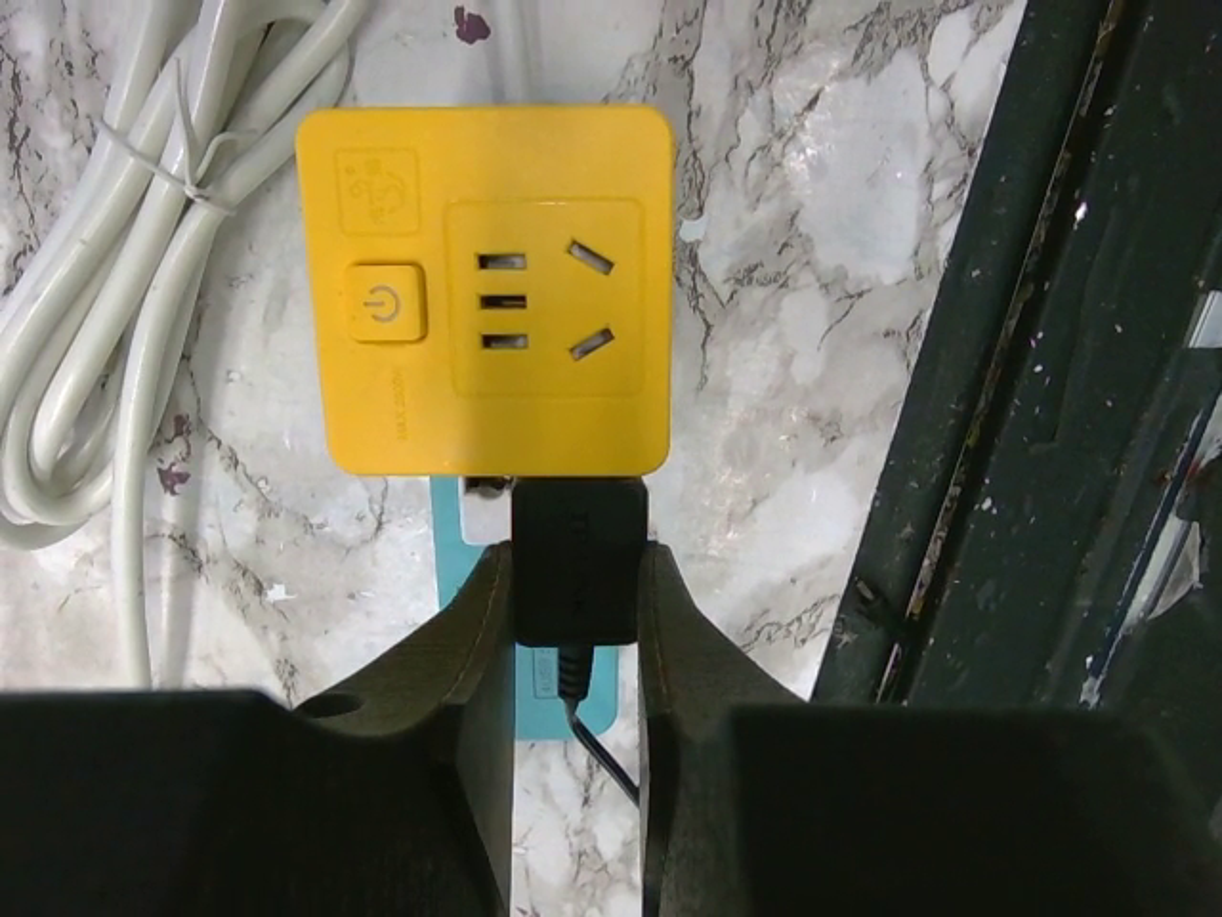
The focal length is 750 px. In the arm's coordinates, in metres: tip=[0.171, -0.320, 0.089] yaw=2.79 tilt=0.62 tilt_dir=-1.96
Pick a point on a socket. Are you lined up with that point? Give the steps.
Socket: pixel (520, 362)
Where the gripper would land if lowered vertically: (583, 562)
Offset right in the image: about -0.010 m
Offset up in the image: about 0.041 m
Image right, in the arm's axes = (cos(yaw), sin(yaw)) = (cos(2.79), sin(2.79)) = (-0.939, 0.344)
Image up, in the arm's axes = (-sin(yaw), cos(yaw)) = (-0.344, -0.939)
Move = offset right * image right + offset up * image up = -0.010 * (-0.939, 0.344) + 0.041 * (-0.344, -0.939) = (-0.005, -0.042) m
New position = tip + move = (0.171, -0.320) + (-0.005, -0.042) = (0.166, -0.362) m
Length of the move = sqrt((-0.005)^2 + (-0.042)^2) = 0.042 m
Lined up (within 0.02 m)? 0.042 >= 0.02, so no
